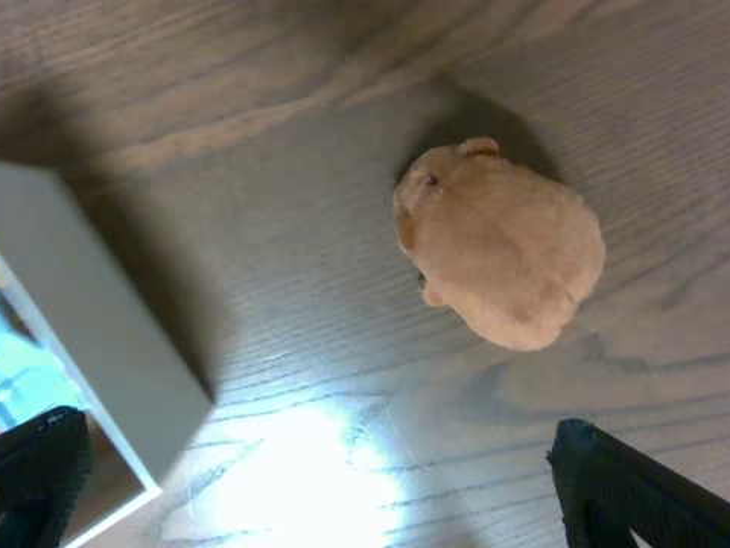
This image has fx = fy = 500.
The brown plush toy measures 77 millimeters across.
Relative to the camera, the brown plush toy sits at a depth of 223 millimeters.
Judging from the image, the brown plush toy is about 108 millimeters long.
From the look of it, the table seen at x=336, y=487 is 320 millimeters from the camera.
